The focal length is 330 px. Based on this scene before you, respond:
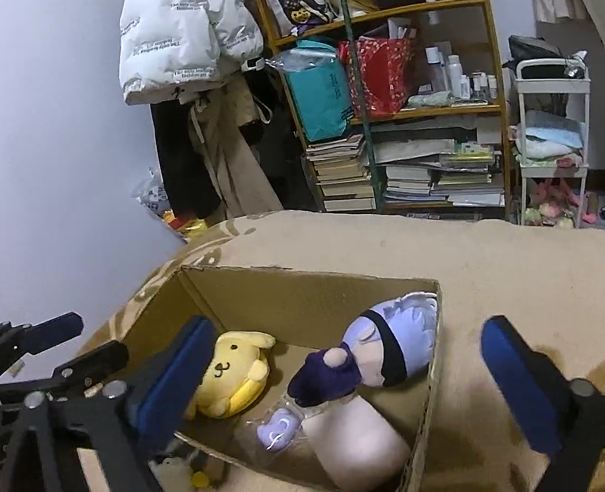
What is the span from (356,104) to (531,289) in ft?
2.75

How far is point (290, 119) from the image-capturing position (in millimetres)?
1194

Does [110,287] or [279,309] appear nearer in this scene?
[279,309]

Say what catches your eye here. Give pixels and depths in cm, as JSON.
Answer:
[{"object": "pale pink plush", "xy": [361, 443], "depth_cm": 17.6}, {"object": "yellow dog plush", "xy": [235, 376], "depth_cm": 27.8}, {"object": "small white plush", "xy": [176, 478], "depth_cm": 22.3}, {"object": "purple-haired doll plush", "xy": [377, 352], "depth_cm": 19.3}]

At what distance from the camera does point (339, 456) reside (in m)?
0.17

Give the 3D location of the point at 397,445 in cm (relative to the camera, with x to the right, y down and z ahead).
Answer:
(5.3, 12.2, 16.9)

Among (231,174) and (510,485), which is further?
(231,174)

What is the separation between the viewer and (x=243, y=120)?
1.10m

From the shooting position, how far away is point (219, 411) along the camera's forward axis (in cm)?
26.7

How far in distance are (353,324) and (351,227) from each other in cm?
30.2

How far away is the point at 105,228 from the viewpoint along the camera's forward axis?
112.6 centimetres

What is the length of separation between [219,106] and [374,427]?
1112 mm

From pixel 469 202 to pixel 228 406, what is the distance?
3.199 ft

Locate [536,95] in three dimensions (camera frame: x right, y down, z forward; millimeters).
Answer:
(693, -451, 736)

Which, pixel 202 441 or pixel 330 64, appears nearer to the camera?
pixel 202 441

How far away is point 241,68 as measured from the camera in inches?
37.38

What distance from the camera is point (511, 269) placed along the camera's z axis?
0.32m

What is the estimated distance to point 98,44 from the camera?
0.95 metres
